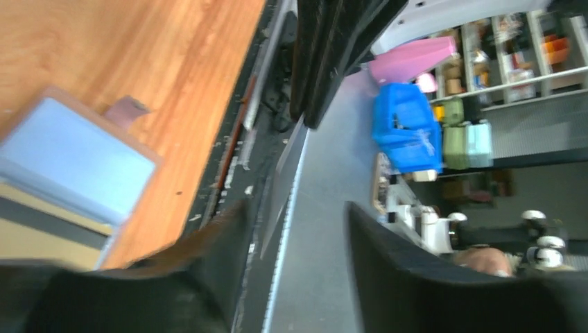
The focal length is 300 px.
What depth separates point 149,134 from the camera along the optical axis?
0.29 metres

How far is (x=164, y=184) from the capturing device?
11.53 inches

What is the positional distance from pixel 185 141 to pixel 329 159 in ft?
0.99

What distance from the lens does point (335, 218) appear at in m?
0.56

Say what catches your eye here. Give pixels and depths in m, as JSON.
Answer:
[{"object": "holder", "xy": [76, 159], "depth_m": 0.228}]

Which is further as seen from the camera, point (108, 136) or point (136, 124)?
point (136, 124)

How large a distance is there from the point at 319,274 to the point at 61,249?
1.185 feet

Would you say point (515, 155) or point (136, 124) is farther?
point (515, 155)

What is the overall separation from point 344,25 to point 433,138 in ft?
2.70

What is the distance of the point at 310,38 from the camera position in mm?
105

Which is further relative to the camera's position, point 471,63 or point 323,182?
point 471,63

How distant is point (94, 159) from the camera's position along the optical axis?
0.24 metres

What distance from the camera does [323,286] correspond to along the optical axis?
49.5 centimetres

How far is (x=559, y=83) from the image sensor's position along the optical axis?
367.5 cm

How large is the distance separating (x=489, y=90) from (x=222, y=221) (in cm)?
468.0

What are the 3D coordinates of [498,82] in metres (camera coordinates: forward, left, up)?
(4.042, -2.707, 1.179)

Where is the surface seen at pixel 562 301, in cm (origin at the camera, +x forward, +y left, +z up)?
(3.2, -2.8, -1.4)

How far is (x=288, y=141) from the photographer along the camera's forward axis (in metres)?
0.45
